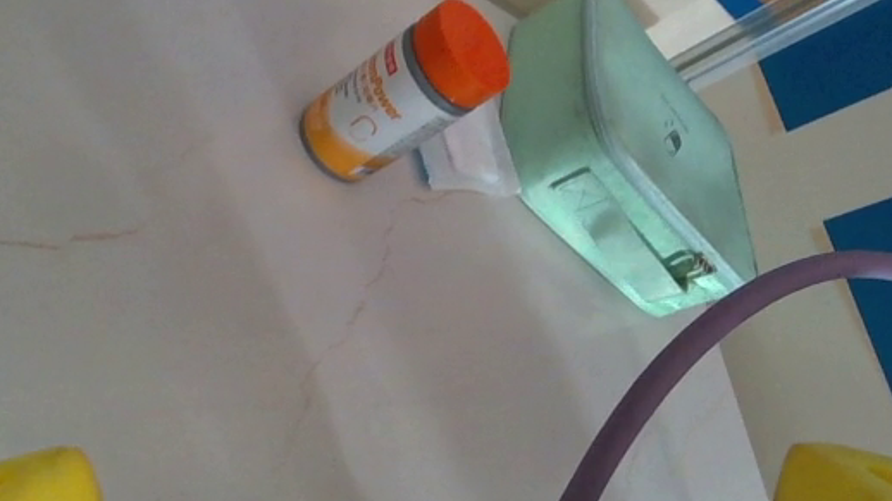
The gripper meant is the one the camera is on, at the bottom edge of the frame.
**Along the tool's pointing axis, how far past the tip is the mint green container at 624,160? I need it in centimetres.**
37.5

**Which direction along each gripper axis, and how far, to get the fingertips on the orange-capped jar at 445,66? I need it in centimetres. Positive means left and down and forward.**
-0.6, -0.5, 24.3

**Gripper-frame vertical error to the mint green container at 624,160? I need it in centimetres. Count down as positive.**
8.8

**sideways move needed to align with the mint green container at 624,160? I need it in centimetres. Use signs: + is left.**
-13.4

